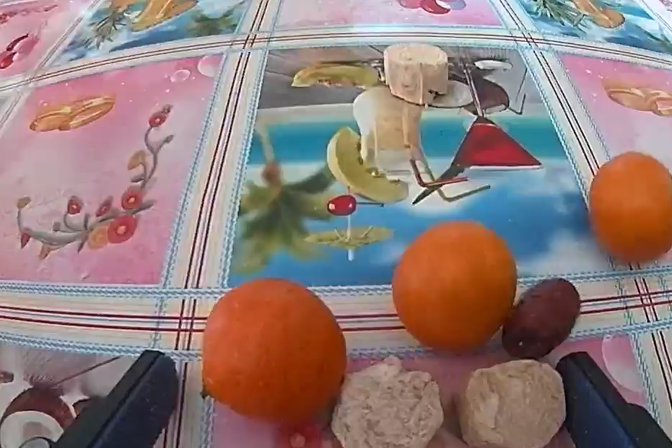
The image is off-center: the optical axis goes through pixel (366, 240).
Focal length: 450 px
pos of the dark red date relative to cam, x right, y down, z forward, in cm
(4.3, 2.1, 10.2)
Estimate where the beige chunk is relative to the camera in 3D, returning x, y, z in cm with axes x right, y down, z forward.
(2.0, -5.9, 15.9)
